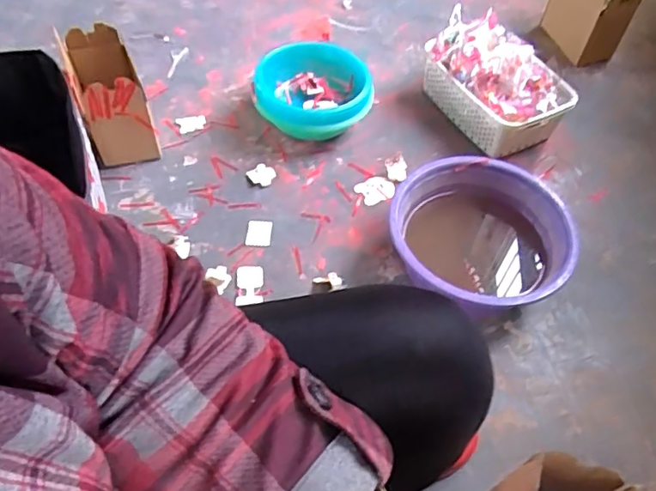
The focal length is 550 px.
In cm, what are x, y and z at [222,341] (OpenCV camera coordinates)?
(-5.5, 5.0, 28.6)

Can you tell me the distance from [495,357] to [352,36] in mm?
866

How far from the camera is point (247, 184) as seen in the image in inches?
40.44

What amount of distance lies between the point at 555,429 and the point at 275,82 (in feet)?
2.661

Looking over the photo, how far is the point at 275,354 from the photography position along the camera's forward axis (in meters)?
0.306

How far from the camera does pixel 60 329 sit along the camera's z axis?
20.5 cm

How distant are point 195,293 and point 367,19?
1.228m

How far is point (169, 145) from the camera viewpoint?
1.092 m

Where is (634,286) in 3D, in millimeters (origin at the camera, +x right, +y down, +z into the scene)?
(527, 70, 940)

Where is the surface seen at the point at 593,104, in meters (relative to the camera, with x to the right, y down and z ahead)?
(0.592, -0.315, 1.217)

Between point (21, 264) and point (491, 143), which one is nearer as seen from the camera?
point (21, 264)

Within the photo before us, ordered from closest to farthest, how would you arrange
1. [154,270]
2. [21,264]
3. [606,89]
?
[21,264] → [154,270] → [606,89]

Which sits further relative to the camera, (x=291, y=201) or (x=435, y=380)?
(x=291, y=201)

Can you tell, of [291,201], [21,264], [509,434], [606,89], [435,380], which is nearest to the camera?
[21,264]

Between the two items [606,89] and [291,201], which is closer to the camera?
[291,201]

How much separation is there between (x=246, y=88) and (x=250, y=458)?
1029 millimetres

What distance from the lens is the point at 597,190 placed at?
1074 mm

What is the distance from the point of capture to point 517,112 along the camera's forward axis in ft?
3.295

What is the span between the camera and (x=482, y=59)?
41.37 inches

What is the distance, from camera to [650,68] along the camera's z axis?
1291 millimetres

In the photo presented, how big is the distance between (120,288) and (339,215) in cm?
77.2

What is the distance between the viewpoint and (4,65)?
1005 millimetres

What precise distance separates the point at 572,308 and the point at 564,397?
0.495ft
